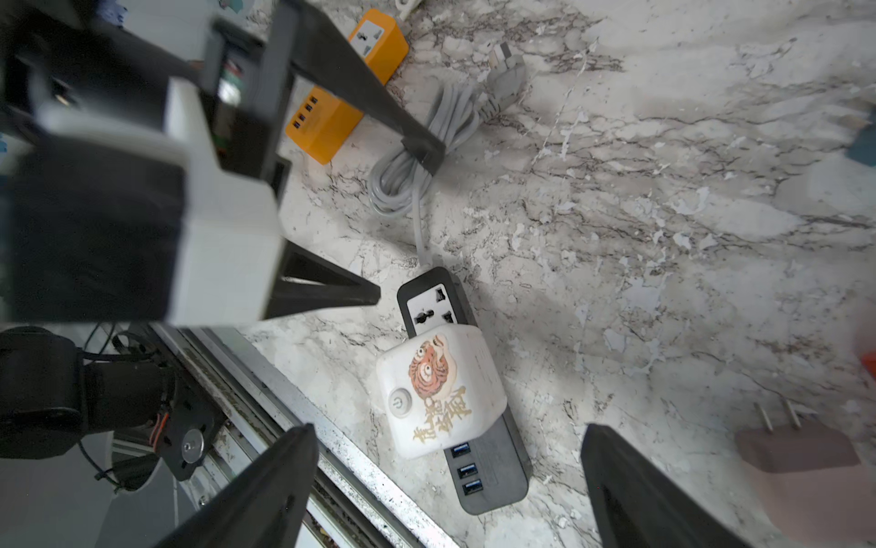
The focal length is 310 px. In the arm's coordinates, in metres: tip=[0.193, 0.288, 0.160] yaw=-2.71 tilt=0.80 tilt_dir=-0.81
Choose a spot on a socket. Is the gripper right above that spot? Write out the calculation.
Socket: pixel (488, 463)
Going straight down, the gripper lands at: (482, 417)
Gap right in the image: about -0.009 m
Gap up in the image: about -0.034 m
Image right, in the arm's axes = (cos(yaw), sin(yaw)) = (cos(-2.71), sin(-2.71)) = (-0.908, -0.418)
Image up, in the arm's axes = (-sin(yaw), cos(yaw)) = (0.418, -0.908)
Move = gap right * image right + gap up * image up = -0.009 * (-0.908, -0.418) + (-0.034) * (0.418, -0.908) = (-0.006, 0.035) m
Target = tip + move = (0.193, 0.288) + (-0.006, 0.035) = (0.187, 0.323) m
Length of the move = sqrt((-0.006)^2 + 0.035^2) = 0.036 m
Lined up (within 0.02 m)? 0.036 >= 0.02, so no
